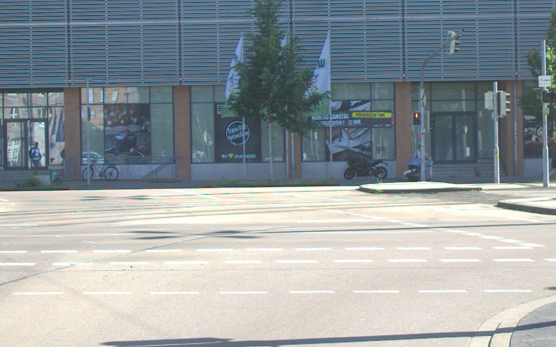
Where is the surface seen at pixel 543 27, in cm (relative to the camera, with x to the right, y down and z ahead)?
(1265, -693, 6603)

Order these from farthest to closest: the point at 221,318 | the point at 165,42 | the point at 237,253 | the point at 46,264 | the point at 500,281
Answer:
the point at 165,42
the point at 237,253
the point at 46,264
the point at 500,281
the point at 221,318

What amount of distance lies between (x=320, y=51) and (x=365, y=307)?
53461 mm

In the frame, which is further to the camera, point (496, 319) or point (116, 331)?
point (496, 319)

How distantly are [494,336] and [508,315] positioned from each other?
54.9 inches

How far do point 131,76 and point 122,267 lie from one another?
165ft

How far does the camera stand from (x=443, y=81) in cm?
6882

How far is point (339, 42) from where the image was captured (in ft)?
211

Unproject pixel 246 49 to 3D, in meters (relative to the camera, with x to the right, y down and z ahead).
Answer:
(-1.52, -5.92, 66.18)

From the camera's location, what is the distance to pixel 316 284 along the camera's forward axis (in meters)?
14.9

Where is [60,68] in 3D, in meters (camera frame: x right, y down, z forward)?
(-10.51, -5.09, 66.51)

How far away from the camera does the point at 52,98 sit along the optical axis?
6913 centimetres

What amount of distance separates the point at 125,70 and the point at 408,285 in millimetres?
52216

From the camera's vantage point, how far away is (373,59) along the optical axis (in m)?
66.2

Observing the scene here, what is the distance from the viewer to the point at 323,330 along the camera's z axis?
11542mm

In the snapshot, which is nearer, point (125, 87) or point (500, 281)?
point (500, 281)

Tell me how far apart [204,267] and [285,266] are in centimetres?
99

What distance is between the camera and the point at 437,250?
62.6 feet

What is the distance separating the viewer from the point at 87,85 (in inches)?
2619

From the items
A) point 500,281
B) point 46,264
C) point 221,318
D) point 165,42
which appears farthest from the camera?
point 165,42

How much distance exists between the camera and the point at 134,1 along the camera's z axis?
66.3m

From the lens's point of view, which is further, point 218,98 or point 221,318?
point 218,98

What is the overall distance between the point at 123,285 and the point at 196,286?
777mm
